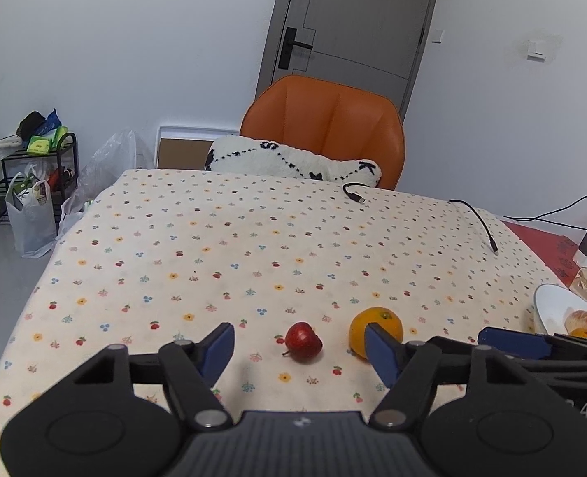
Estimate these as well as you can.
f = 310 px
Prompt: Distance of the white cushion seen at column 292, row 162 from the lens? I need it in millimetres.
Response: 808 mm

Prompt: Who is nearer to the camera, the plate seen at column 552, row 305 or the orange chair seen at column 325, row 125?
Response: The plate

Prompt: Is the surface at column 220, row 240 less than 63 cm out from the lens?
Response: Yes

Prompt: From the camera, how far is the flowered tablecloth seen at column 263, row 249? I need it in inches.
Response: 11.8 in

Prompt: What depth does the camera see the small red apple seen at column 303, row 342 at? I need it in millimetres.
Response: 187 mm

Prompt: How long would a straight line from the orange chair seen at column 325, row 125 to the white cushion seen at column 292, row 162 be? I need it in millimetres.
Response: 192 mm

